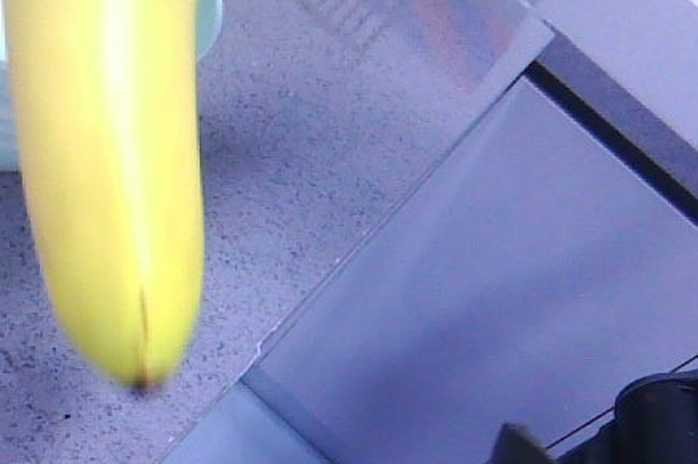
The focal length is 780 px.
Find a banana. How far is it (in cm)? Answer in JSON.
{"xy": [101, 55], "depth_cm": 16.2}
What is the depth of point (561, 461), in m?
0.493
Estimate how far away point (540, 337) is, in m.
1.088
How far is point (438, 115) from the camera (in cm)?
59.8
